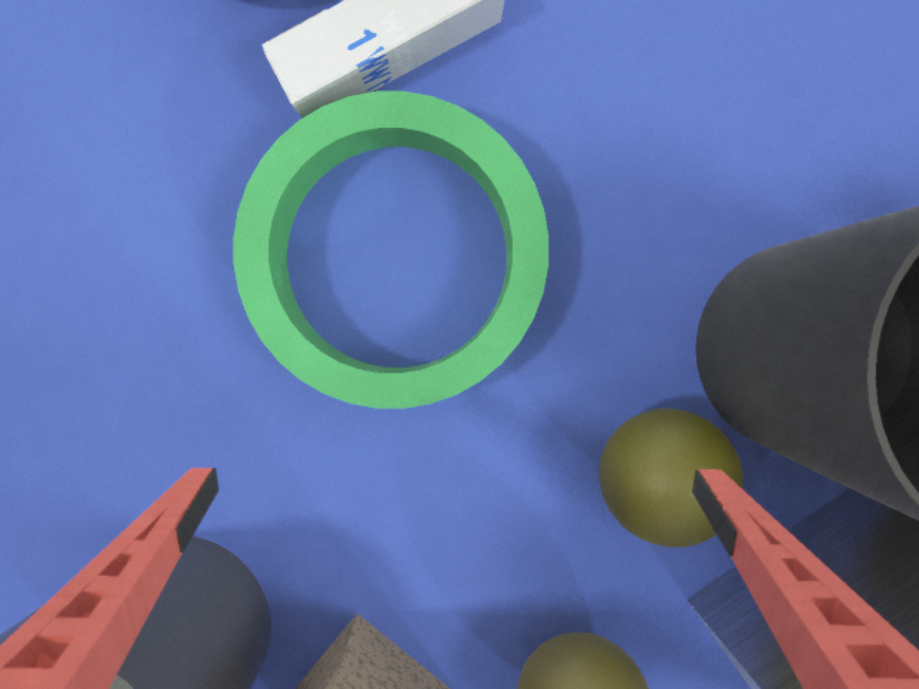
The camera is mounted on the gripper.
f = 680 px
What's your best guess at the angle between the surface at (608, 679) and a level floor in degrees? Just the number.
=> 50
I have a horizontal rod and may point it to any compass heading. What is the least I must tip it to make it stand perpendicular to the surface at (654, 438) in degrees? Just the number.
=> 37
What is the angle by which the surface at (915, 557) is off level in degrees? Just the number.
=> 90
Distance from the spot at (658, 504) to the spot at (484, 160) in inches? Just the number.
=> 4.5
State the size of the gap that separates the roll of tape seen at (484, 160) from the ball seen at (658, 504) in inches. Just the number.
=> 1.7
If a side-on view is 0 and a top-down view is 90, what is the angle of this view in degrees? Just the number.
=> 88
